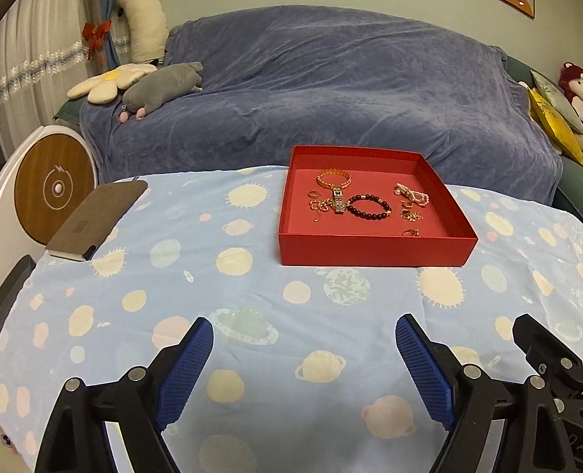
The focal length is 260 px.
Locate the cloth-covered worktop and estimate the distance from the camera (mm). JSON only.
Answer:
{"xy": [238, 305], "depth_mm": 260}

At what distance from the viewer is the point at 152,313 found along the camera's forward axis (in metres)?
0.251

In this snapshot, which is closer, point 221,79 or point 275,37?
point 275,37

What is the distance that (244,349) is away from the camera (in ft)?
0.730

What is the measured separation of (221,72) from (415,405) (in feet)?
4.897

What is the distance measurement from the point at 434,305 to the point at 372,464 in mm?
182

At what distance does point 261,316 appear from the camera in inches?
9.85

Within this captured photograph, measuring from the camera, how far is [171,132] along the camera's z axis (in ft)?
2.772

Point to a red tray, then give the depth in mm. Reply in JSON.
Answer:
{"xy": [377, 249], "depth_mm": 272}

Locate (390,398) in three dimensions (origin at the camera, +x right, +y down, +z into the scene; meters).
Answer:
(0.085, 0.140, 0.180)

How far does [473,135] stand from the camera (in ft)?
2.402

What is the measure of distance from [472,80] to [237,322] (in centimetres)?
151.7

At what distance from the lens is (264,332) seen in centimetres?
23.6

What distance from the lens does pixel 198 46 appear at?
1113mm

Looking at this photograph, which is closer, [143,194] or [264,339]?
[264,339]

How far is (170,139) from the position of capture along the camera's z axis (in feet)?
2.805

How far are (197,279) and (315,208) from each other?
7.62 inches

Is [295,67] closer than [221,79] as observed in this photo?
Yes

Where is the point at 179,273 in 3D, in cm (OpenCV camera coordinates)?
(-13.8, 4.4, 29.3)
